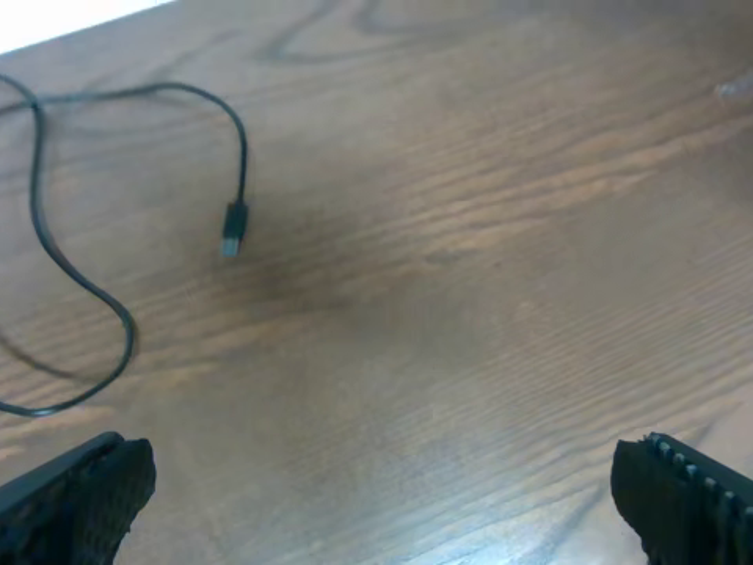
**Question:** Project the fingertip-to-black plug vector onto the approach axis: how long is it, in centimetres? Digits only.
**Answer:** 29.6

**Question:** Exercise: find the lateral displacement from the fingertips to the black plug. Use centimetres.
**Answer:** left 11.5

